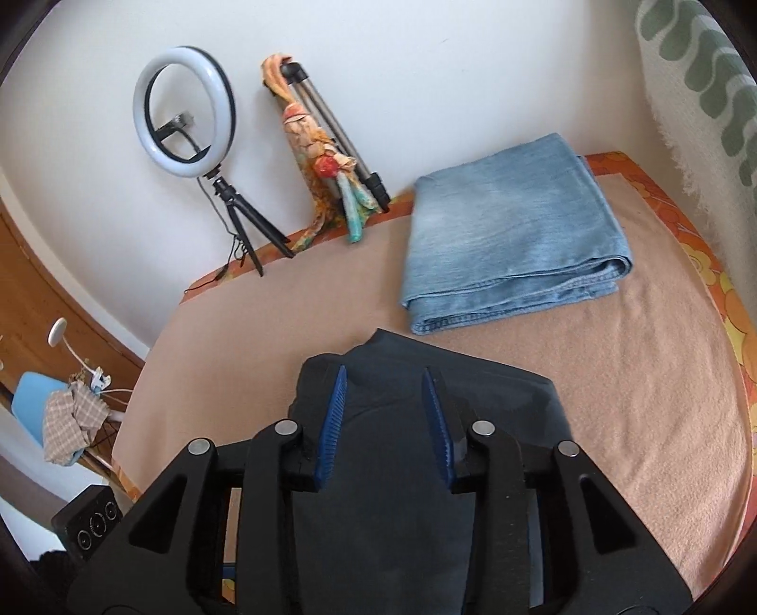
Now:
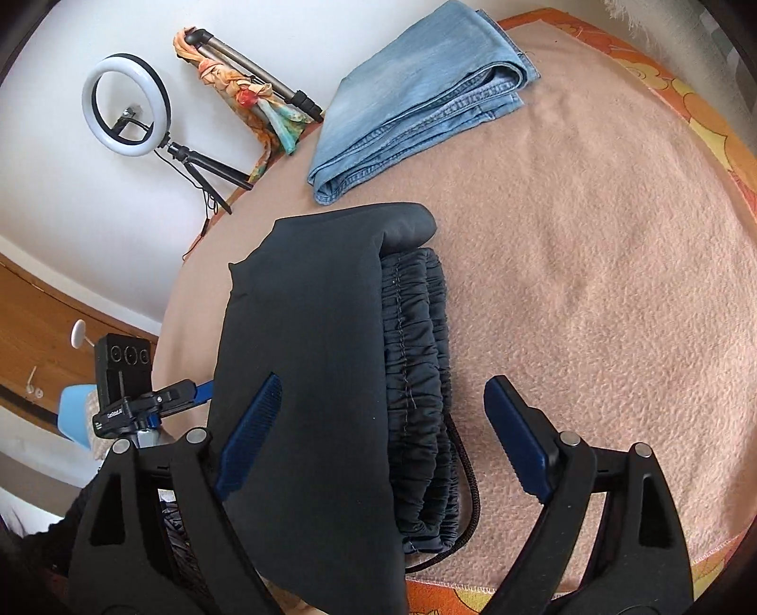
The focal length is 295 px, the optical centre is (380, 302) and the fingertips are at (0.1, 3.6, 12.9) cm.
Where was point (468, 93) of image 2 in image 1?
[586, 276]
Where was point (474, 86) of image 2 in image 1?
[592, 269]
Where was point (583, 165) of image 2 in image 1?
[654, 364]
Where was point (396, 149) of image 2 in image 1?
[508, 306]
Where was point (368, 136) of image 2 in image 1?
[482, 283]
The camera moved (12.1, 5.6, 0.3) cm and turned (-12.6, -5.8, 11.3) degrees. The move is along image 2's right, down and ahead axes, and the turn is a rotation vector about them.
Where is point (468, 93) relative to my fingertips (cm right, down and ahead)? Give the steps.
Same point in image 1: (586, 276)
Lens distortion: too large to triangulate
Estimated depth ≈ 17.6 cm
Right of the camera ≈ 6.7 cm
Down from the camera ≈ -15.9 cm
Offset = (right, down, depth) − fingertips = (6.7, -15.9, 17.6) − (0.1, 3.6, 12.9) = (6.6, -19.5, 4.7) cm
Would closing now pinch that exact spot? no
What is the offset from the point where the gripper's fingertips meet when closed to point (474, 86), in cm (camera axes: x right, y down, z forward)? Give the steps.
Same point in image 1: (592, 269)
Lens distortion: too large to triangulate
Estimated depth ≈ 17.6 cm
Right of the camera ≈ 7.4 cm
Down from the camera ≈ -17.0 cm
Offset = (right, down, depth) − fingertips = (7.4, -17.0, 17.6) − (0.1, 3.6, 12.9) = (7.3, -20.6, 4.7) cm
Would closing now pinch that exact spot? no
